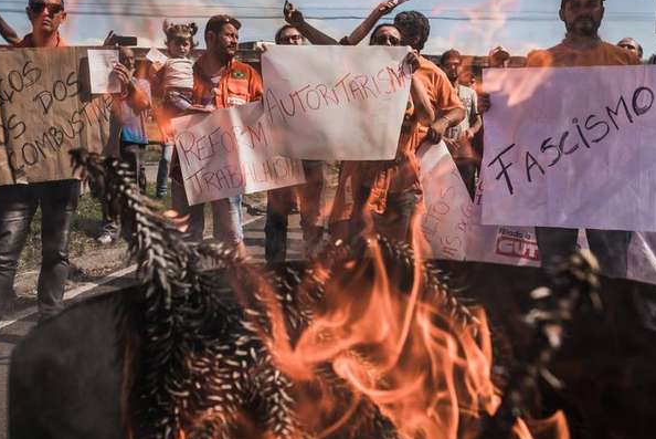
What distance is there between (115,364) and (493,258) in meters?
3.21

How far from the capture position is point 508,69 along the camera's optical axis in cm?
358

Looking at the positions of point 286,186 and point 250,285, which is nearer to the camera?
point 250,285

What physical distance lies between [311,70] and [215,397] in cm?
284

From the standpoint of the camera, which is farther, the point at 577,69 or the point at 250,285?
the point at 577,69

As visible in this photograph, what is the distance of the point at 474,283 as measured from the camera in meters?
1.71

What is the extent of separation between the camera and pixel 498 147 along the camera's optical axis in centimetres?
357

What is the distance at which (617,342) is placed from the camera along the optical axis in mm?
1472

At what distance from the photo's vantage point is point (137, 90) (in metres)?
3.77

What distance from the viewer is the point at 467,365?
1.59 metres

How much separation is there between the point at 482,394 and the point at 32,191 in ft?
9.78

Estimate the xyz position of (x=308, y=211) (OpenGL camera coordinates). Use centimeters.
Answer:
(-14, 6, -459)

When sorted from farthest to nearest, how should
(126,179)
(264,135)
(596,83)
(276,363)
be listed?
(264,135) > (596,83) > (276,363) > (126,179)

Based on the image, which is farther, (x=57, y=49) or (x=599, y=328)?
(x=57, y=49)

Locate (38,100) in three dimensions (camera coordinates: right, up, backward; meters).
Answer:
(-1.57, 0.65, -3.57)

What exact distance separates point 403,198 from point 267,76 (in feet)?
3.73

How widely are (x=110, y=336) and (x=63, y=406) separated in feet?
0.74

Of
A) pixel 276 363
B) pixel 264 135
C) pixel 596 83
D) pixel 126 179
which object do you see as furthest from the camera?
pixel 264 135

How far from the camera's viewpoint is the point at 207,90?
13.8ft

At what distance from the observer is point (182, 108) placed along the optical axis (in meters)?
4.13

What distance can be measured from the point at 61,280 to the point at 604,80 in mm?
3245

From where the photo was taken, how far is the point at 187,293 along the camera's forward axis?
1.34 meters

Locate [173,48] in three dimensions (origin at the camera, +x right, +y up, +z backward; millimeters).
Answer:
(-1040, 1160, -4380)
